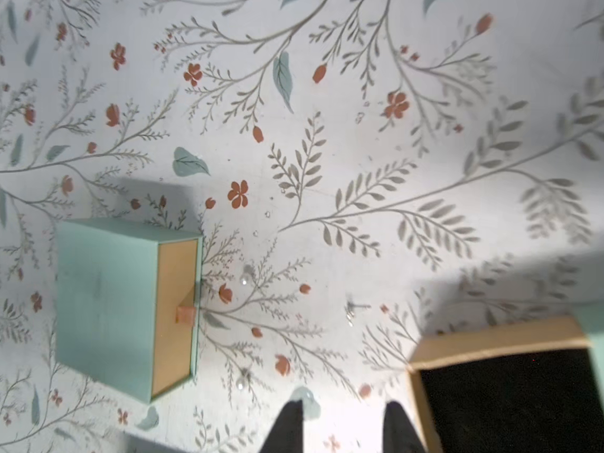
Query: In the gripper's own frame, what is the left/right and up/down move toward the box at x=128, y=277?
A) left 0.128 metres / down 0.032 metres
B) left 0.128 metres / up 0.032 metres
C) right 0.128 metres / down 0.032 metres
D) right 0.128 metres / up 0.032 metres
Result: A
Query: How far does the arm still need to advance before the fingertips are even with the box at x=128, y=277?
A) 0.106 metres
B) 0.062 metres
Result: A
